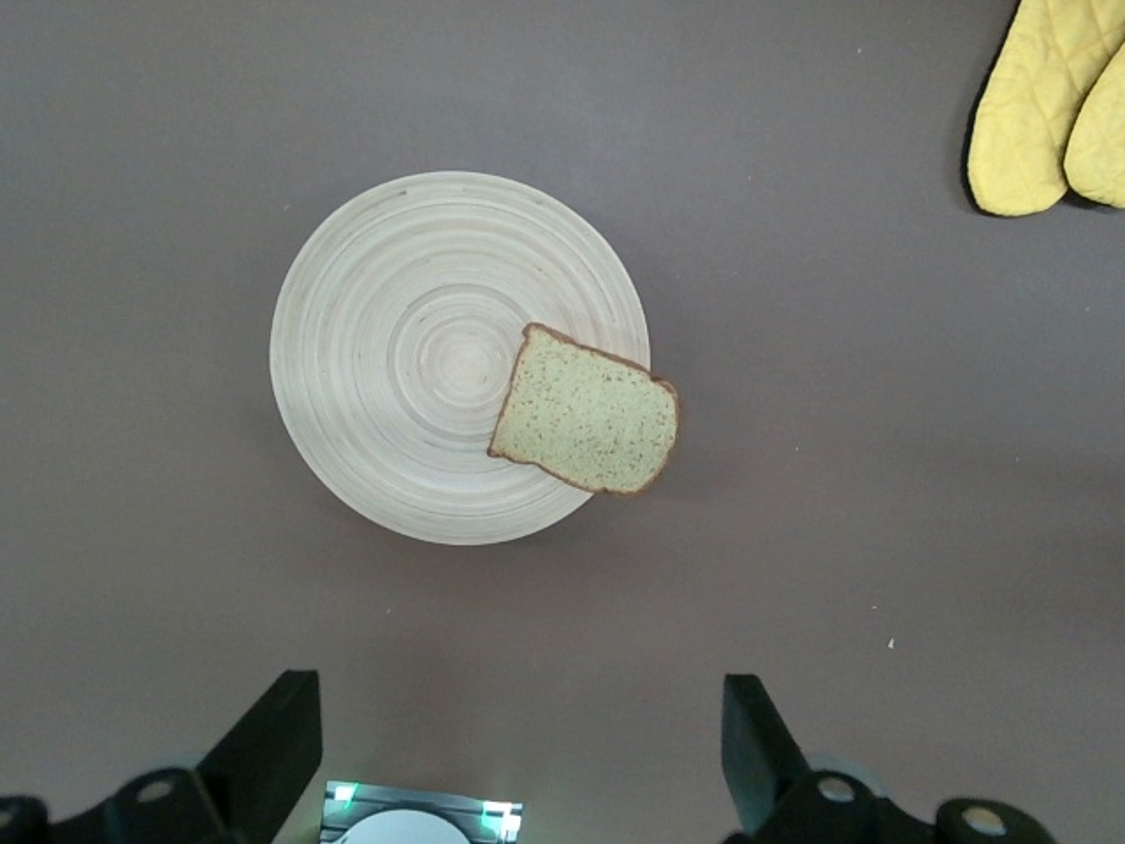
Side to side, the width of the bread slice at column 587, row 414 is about 13.8 cm.
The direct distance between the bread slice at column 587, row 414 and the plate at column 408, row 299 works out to 17.2 cm.
